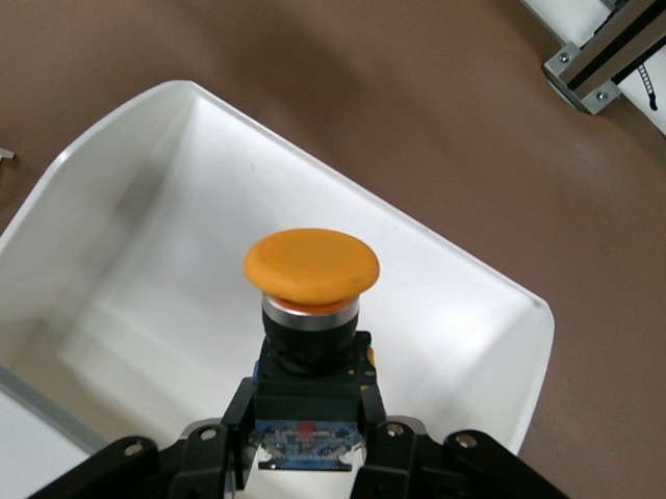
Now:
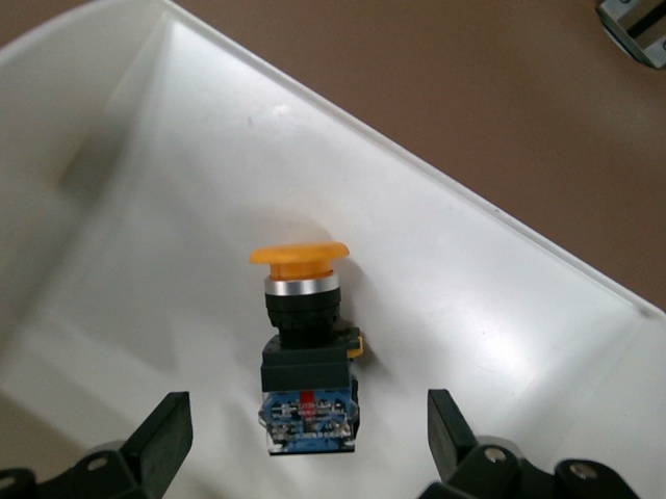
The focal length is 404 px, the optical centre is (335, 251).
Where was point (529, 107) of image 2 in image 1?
[489, 146]
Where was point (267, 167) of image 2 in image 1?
[264, 200]
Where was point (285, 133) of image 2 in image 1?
[276, 175]
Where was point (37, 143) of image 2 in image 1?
[104, 184]
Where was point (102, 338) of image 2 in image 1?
[141, 325]
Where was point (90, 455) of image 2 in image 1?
on the gripper
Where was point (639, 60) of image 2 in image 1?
[579, 108]
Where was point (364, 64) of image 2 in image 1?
[350, 112]
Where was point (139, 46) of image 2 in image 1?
[174, 115]
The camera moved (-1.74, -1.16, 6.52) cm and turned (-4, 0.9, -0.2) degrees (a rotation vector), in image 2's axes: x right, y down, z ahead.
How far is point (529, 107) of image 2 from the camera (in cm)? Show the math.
Match in image 1: (489, 146)
Lens distortion: small
With the camera's turn undone = (489, 146) rotated by (4, -0.9, 0.2) degrees = (485, 117)
Shift in x = 485 - 529 = -44 px
Pixels from centre = 485 - 335 = 150 px
Depth = (focal length · move right - pixels from centre · move ahead) / shift = (404 · (-1.74) - 150 · 6.52) / (-44) = (-702.96 - 978) / (-44) = -1680.96 / (-44) = 38.2 cm
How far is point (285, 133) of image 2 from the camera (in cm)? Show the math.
Match in image 1: (276, 175)
Lens distortion: small
With the camera's turn undone = (276, 175) rotated by (4, -0.9, 0.2) degrees = (269, 145)
Shift in x = 269 - 285 = -16 px
Pixels from centre = 269 - 335 = -66 px
Depth = (focal length · move right - pixels from centre · move ahead) / shift = (404 · (-1.74) - (-66) · 6.52) / (-16) = (-702.96 - (-430.32)) / (-16) = -272.64 / (-16) = 17.0 cm
